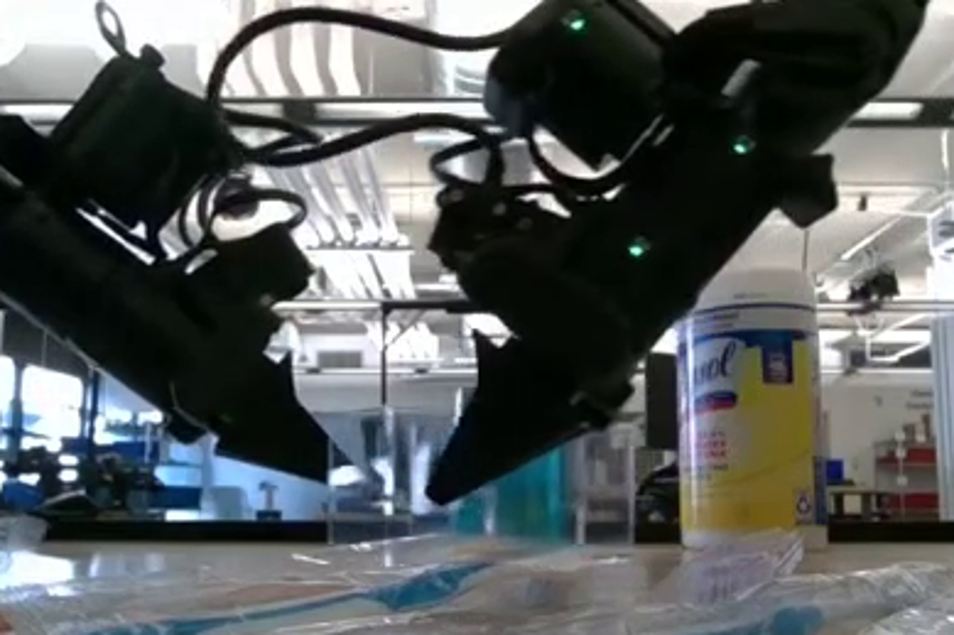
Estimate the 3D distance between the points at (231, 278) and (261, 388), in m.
0.058
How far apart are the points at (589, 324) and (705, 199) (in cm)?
10.2
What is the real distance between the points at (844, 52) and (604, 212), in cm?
11.2
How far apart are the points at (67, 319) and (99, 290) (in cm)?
2.1
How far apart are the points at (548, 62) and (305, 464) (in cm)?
22.1
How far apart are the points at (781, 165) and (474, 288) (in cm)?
15.2
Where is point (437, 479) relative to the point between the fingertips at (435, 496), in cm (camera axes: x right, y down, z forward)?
0.1, -0.8, -0.6
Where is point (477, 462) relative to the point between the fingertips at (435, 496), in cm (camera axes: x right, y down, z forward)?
1.9, -1.6, -1.4
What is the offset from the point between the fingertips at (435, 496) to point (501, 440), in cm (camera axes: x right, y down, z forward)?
2.9, -2.6, -1.7
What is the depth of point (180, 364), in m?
0.319
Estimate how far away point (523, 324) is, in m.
0.264
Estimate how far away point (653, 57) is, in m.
0.328
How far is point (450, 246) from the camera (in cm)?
34.3
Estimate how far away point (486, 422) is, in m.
0.343
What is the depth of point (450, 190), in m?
0.327
